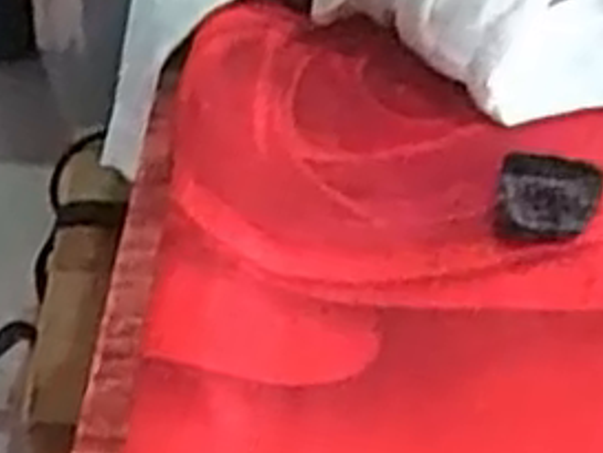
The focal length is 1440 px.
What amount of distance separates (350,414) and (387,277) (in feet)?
0.139

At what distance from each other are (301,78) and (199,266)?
0.085m

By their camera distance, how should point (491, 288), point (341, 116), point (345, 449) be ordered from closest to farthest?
point (345, 449) < point (491, 288) < point (341, 116)

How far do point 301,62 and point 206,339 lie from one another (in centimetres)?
11.9

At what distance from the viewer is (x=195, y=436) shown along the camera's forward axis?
0.984 ft

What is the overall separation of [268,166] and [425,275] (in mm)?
59

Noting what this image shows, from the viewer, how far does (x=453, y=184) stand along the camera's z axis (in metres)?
0.352

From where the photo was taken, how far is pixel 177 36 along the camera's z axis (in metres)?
0.441

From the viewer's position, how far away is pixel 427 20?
0.366m

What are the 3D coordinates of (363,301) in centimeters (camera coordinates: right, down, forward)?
(1.4, 1.7, 32.4)

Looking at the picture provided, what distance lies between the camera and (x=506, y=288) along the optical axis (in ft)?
1.044

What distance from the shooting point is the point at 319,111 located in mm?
385

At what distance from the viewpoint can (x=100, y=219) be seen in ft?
2.790

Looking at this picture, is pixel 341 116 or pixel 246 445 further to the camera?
pixel 341 116

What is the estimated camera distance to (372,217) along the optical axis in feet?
1.141

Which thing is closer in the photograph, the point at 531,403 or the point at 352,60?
the point at 531,403

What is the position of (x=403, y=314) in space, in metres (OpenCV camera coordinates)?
(0.022, 0.019, 0.317)

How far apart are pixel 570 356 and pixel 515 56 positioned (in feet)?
0.300

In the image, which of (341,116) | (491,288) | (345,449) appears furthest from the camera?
(341,116)

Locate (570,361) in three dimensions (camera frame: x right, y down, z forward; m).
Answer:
(0.057, 0.028, 0.300)

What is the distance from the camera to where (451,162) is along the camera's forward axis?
0.361 m

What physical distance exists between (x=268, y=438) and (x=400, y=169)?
0.305ft

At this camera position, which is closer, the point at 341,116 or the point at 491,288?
the point at 491,288
